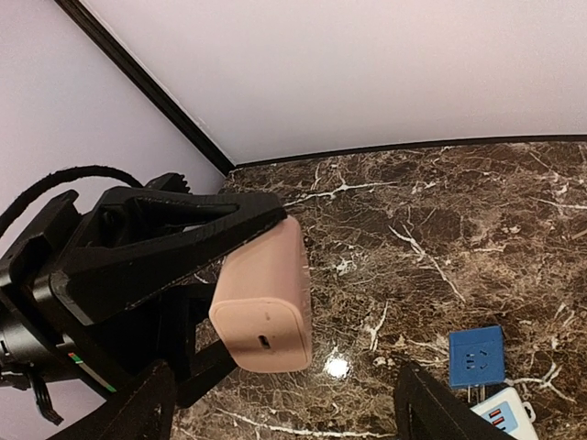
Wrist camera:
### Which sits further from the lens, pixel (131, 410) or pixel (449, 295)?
pixel (449, 295)

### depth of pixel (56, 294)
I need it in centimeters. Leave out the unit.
7.7

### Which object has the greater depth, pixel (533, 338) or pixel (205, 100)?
pixel (205, 100)

